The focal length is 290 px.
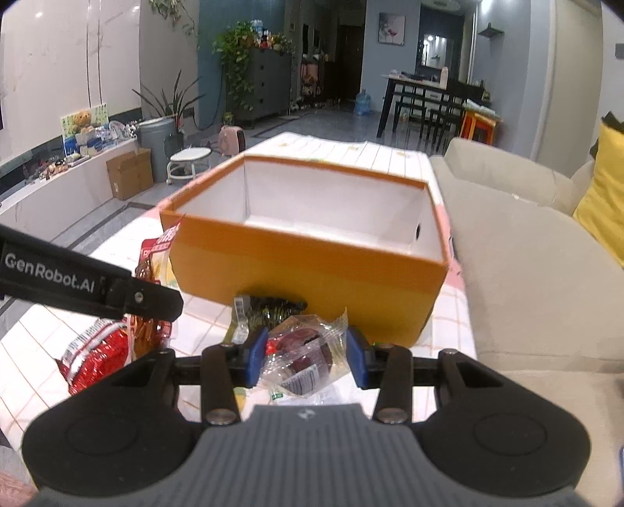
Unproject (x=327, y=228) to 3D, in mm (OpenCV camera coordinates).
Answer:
(31, -57, 465)

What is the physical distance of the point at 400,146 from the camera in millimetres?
2806

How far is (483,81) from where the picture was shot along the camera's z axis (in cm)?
245.6

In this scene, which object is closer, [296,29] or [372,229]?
[372,229]

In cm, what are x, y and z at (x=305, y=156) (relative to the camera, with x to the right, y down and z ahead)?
(-0.7, -30.9, 79.7)

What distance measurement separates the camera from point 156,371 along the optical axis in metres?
0.072

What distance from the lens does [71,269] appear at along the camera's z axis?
0.067 meters

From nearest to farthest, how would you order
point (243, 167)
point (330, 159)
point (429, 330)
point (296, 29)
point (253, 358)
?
point (253, 358)
point (429, 330)
point (243, 167)
point (330, 159)
point (296, 29)

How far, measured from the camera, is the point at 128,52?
4.397 feet

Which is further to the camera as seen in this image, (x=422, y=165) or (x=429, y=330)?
(x=422, y=165)

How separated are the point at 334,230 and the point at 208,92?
273.5 centimetres

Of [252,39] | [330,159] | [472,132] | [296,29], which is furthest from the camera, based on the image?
[296,29]

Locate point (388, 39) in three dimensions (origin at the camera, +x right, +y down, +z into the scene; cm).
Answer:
(130.5, -365.0, 358.1)

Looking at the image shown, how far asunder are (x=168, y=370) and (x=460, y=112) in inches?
138.21

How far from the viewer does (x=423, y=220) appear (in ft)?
1.201

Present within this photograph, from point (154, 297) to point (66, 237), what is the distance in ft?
5.079

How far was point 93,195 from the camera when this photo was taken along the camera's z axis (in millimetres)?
1314

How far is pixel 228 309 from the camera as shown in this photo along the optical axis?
32.0cm

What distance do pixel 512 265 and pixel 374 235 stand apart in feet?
0.867

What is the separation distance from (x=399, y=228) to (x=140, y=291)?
0.394m

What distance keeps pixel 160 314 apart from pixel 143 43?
2391 millimetres

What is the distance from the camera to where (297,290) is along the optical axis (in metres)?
0.277

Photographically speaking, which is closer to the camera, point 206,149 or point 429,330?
point 429,330
